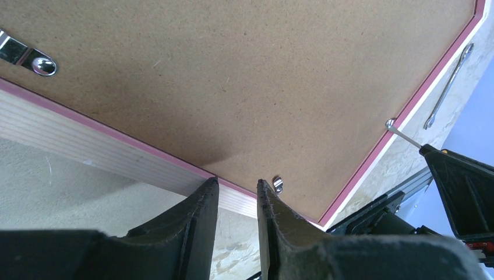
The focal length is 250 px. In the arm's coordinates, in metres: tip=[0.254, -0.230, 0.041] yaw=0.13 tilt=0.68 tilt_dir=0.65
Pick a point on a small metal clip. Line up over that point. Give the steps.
Small metal clip: at (21, 55)
Spot straight below the gripper: (221, 168)
Gap right in the image ≈ -0.074 m
Gap up in the image ≈ 0.077 m
Image right, in the arm's axes = (cos(yaw), sin(yaw)) = (cos(0.13), sin(0.13)) = (0.992, 0.130)
Image up, in the arm's axes = (-sin(yaw), cos(yaw)) = (-0.130, 0.992)
Move = gap right × image right + gap up × image up = -0.074 × (0.992, 0.130) + 0.077 × (-0.130, 0.992) = (-0.083, 0.067) m
Goal = tip + move = (0.254, -0.230) + (-0.083, 0.067) = (0.171, -0.163) m
Distance to move = √((-0.083)² + 0.067²) = 0.107 m
Lined up before moving (within 0.02 m)? 0.107 ≥ 0.02, so no
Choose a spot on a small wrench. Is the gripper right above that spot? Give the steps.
Small wrench: at (431, 116)
Spot straight below the gripper: (221, 168)
Gap right in the image ≈ 0.400 m
Gap up in the image ≈ -0.067 m (measured in the arm's xy plane; from this camera angle, the point appears above the landing spot)
Image right, in the arm's axes = (cos(yaw), sin(yaw)) = (cos(0.13), sin(0.13)) = (0.992, 0.130)
Image up, in the arm's axes = (-sin(yaw), cos(yaw)) = (-0.130, 0.992)
Move = gap right × image right + gap up × image up = 0.400 × (0.992, 0.130) + (-0.067) × (-0.130, 0.992) = (0.406, -0.014) m
Goal = tip + move = (0.254, -0.230) + (0.406, -0.014) = (0.660, -0.244) m
Distance to move = √(0.406² + (-0.014)²) = 0.406 m
Lined up (within 0.02 m)? 0.406 ≥ 0.02, so no
